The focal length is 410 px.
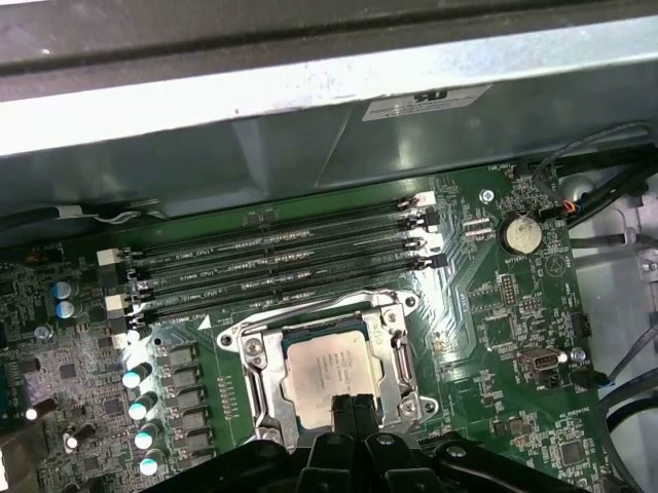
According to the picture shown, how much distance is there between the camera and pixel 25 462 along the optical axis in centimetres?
17.6

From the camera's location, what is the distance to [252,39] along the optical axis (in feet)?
0.183

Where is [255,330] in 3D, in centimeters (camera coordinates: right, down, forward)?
(-3.6, 3.9, 20.2)

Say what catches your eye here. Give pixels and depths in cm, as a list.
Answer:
- green motherboard [494, 340]: 21.8 cm
- socket [327, 371]: 19.9 cm

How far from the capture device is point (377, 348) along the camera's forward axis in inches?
7.99

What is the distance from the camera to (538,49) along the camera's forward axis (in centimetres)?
6.1

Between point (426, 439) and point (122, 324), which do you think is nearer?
point (122, 324)

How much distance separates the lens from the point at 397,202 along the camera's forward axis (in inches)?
8.21

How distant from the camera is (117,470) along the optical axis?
0.639 feet

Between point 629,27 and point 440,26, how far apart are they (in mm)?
31

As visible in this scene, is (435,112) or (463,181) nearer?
(435,112)

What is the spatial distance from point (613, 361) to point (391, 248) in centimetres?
15.8

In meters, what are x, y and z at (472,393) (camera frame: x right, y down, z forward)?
(0.077, 0.076, 0.216)

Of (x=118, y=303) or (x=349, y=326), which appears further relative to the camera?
(x=349, y=326)

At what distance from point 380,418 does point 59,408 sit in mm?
155

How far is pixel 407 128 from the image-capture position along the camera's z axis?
0.124 metres

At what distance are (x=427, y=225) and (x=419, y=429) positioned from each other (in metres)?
0.107

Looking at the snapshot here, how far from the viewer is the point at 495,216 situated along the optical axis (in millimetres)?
220
